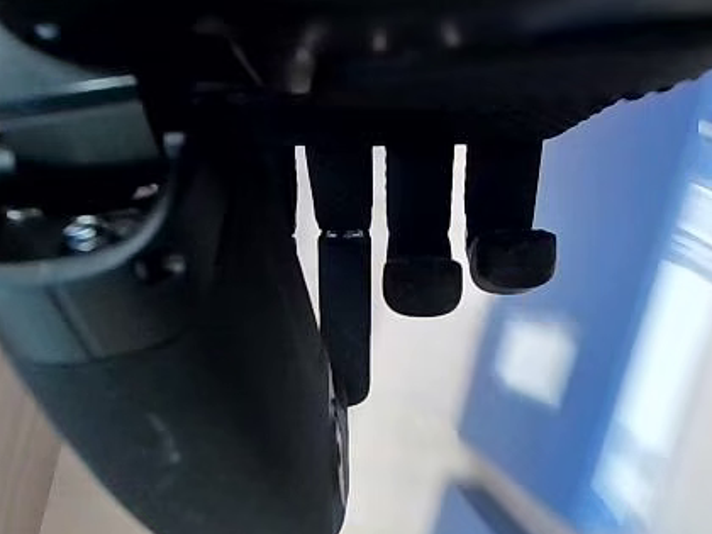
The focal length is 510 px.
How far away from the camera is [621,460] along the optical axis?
0.236 m

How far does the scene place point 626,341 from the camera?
251 millimetres

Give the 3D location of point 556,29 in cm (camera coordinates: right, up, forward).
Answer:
(1.9, 2.3, 4.9)

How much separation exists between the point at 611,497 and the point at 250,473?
0.784 feet

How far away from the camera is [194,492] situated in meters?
0.067

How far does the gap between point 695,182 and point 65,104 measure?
0.873 ft

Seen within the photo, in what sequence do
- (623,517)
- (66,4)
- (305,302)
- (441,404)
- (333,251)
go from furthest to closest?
1. (441,404)
2. (623,517)
3. (333,251)
4. (305,302)
5. (66,4)

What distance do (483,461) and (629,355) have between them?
7.51 inches

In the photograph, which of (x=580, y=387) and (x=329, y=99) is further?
(x=580, y=387)

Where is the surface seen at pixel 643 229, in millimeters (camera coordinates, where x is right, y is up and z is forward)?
(151, 20, 257)

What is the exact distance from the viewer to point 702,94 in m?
0.238

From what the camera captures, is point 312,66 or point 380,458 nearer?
point 312,66

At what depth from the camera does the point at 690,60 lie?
2.14 inches

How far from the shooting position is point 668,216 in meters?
0.243

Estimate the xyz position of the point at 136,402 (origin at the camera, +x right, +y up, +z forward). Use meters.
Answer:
(-0.024, -0.015, 0.056)

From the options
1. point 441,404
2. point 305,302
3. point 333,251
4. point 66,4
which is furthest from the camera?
point 441,404

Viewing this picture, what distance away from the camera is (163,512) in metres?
0.069

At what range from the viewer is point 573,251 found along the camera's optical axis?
30.9 cm

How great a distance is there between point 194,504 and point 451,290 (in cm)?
8.7

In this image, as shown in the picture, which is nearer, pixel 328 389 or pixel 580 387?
pixel 328 389

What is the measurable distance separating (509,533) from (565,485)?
82mm

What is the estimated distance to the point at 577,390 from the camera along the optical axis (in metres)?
0.279

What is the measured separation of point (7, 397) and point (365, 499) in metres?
0.264
